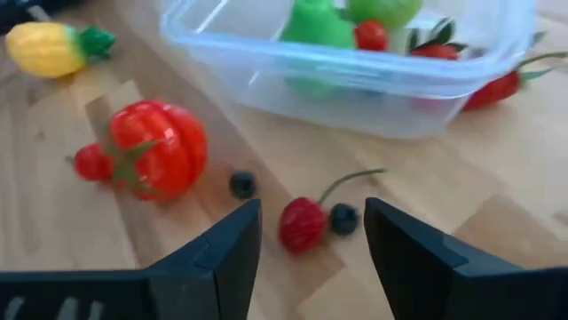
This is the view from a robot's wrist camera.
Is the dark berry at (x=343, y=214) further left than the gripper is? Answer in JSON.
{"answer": false}
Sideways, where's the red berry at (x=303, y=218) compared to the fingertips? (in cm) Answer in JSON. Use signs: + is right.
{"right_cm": -0.4}
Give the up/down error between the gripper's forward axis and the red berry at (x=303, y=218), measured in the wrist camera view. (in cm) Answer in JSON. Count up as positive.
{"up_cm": -1.7}
